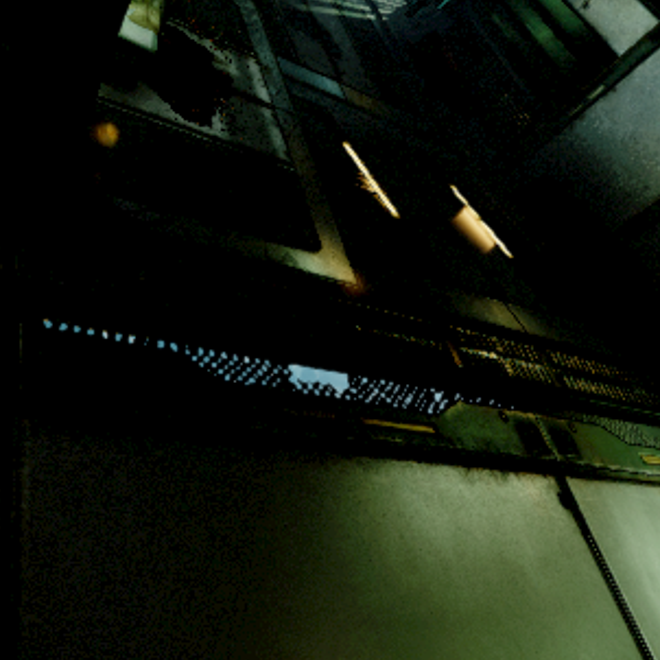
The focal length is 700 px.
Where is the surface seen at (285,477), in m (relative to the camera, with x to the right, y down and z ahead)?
(-0.25, 0.66, 3.49)

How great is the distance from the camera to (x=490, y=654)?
3788mm

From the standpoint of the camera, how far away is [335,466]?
3.76 meters

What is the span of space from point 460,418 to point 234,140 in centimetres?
234

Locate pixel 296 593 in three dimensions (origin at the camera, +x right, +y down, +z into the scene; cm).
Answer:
(-18, 106, 320)

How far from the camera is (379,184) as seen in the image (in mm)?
6553

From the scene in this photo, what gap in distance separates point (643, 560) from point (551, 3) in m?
7.83

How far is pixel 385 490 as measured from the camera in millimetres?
3910

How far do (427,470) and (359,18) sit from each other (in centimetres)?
809

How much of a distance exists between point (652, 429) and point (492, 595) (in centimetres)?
316

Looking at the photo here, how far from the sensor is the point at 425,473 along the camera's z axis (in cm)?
420

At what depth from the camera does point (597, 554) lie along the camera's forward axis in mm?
4857

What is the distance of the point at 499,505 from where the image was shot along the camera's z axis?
4476 mm

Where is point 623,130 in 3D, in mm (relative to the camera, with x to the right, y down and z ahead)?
(3486, -2517, 8928)

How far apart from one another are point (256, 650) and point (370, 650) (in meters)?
0.59

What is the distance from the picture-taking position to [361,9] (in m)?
10.5

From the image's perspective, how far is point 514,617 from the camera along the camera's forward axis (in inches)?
159
